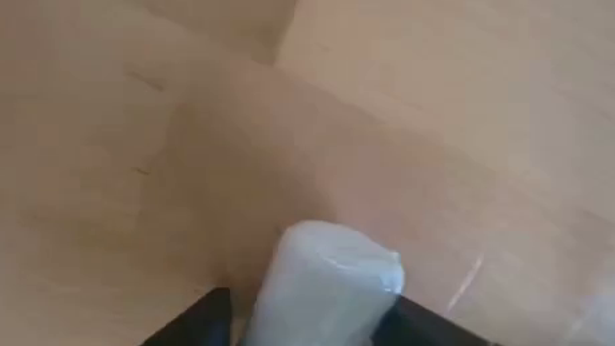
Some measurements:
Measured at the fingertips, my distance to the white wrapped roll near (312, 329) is 24 mm.
